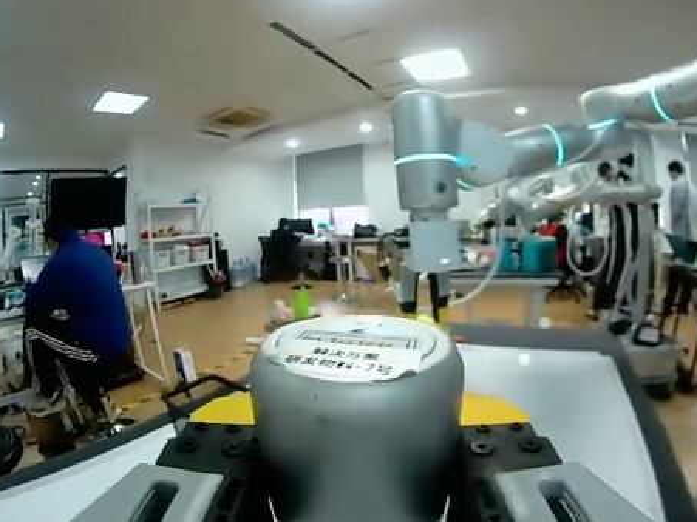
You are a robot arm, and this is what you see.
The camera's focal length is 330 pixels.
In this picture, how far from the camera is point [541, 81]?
2.90 metres
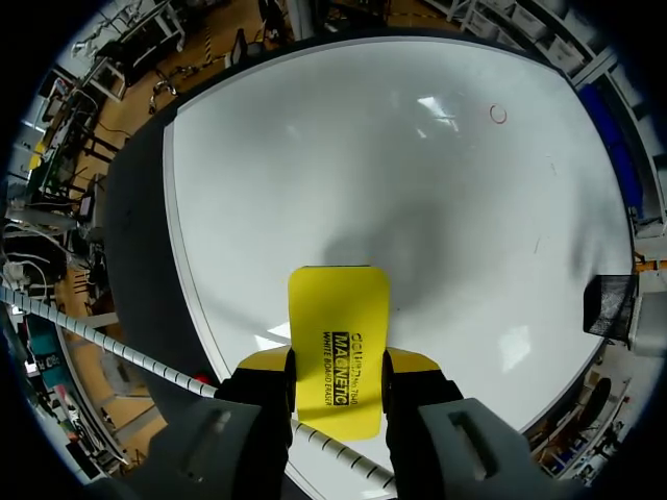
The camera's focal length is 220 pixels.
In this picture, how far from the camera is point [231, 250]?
0.17 metres
